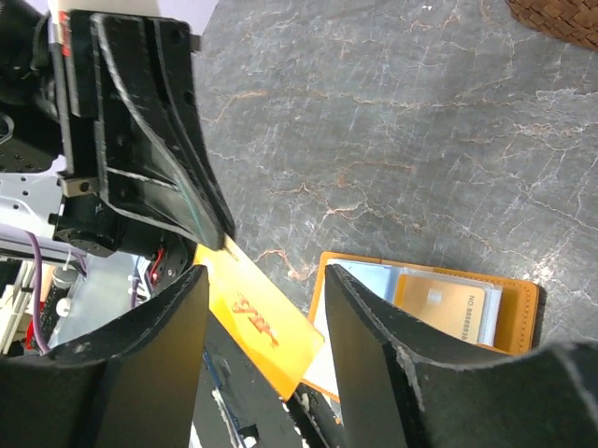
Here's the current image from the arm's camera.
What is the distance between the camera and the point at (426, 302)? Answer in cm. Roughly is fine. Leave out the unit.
25
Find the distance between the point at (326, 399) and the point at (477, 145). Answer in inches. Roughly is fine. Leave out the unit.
8
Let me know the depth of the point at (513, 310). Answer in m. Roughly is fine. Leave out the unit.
0.22
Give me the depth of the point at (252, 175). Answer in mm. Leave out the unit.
449
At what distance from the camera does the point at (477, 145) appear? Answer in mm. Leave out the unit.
265
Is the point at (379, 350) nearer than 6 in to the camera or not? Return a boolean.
true
